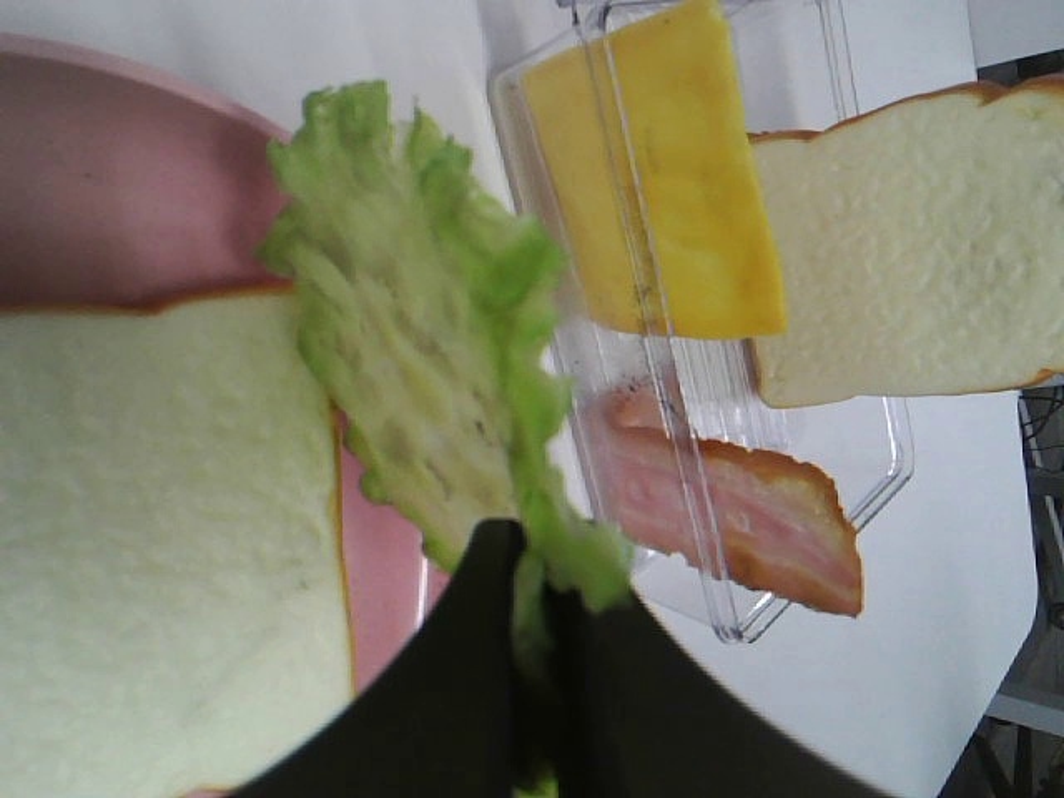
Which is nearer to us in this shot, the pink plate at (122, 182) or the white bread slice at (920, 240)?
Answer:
the pink plate
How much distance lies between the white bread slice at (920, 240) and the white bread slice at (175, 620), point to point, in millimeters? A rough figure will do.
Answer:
about 246 millimeters
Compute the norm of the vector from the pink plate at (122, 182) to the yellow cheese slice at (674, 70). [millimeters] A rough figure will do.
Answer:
about 122 millimeters
